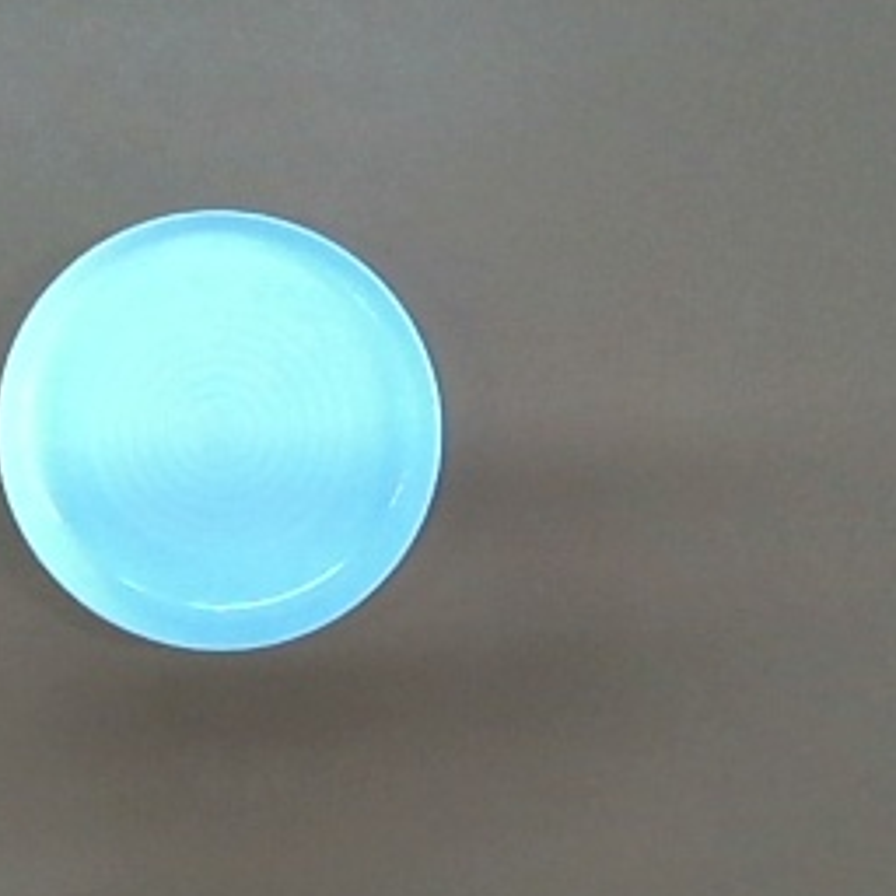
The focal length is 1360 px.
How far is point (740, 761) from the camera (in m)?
0.62
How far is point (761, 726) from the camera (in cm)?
61.3
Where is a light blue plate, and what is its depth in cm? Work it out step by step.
Pixel: (218, 428)
Endpoints: (62, 273), (376, 588)
Span in pixels = √((376 - 62)² + (588 - 273)²) = 445 px
Actual span ≈ 18.6 cm
Depth = focal length · actual span / span in pixels = 1360 · 18.6 / 445 = 56.8 cm
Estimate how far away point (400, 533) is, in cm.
57.6
